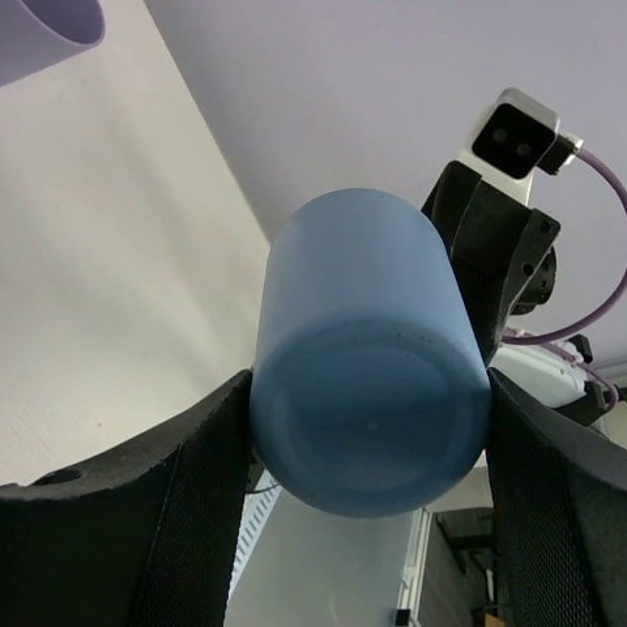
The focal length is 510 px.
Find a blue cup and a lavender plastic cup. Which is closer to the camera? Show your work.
Blue cup: pixel (371, 397), depth ≈ 12.6 cm
Lavender plastic cup: pixel (22, 35), depth ≈ 36.3 cm
Comparison: 12.6 < 36.3
Closer: blue cup
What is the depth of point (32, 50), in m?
0.377
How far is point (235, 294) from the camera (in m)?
0.700
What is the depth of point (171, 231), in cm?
61.3
